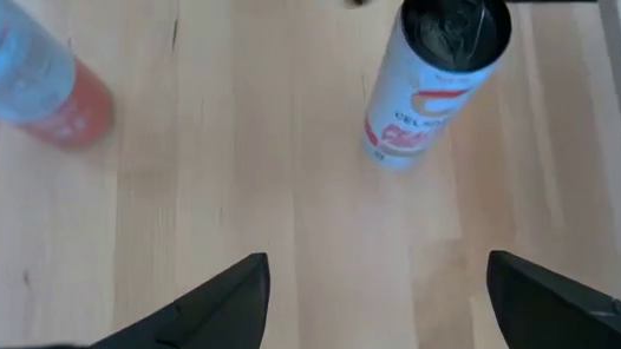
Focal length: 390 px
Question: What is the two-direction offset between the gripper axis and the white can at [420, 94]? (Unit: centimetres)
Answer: right by 3.0 cm, up by 4.2 cm

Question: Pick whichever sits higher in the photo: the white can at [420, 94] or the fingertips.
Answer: the white can at [420, 94]

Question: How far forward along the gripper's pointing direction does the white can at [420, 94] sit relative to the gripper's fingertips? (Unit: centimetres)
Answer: 11.5 cm

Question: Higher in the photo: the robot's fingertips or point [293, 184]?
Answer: point [293, 184]

